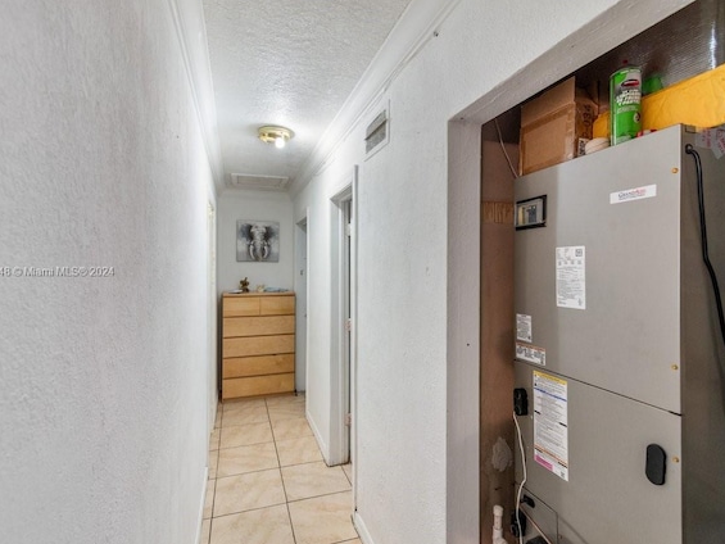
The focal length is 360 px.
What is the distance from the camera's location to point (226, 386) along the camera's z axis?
13.1 feet

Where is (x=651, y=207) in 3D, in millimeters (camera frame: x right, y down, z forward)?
(716, -161, 896)

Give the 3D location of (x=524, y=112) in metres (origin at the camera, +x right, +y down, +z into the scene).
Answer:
(0.60, -0.60, 1.35)

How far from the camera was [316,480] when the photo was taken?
8.61 feet

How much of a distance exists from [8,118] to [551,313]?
131 cm

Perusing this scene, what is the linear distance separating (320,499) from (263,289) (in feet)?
8.81

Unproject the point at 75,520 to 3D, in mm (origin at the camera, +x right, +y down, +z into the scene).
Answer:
(-434, 375, 545)

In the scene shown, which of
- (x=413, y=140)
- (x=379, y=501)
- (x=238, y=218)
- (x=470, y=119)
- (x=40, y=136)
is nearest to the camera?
(x=40, y=136)

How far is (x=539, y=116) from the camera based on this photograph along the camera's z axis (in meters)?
1.29

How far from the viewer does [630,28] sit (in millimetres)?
796

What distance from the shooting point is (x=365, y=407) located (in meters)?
2.10

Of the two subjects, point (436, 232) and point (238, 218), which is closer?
point (436, 232)

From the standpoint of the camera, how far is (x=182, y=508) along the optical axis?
1.50 meters

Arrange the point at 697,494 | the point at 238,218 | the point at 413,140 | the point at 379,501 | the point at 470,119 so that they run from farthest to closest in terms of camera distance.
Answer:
1. the point at 238,218
2. the point at 379,501
3. the point at 413,140
4. the point at 470,119
5. the point at 697,494

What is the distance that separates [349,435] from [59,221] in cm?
278

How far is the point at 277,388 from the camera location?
13.8ft

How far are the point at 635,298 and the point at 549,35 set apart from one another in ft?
2.27

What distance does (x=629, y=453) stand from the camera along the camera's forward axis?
934 millimetres

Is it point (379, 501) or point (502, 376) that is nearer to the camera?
point (502, 376)

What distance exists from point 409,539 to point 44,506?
1463mm

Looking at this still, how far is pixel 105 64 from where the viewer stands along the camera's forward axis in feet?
2.19

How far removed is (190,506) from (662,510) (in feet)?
6.11

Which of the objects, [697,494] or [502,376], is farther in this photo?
[502,376]
